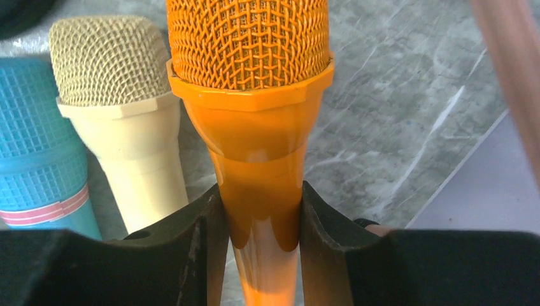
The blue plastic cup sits 11.6 cm from the camera.
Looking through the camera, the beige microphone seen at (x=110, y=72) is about 10.0 cm away.
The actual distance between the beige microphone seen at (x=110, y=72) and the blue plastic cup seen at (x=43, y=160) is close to 5.3 cm.
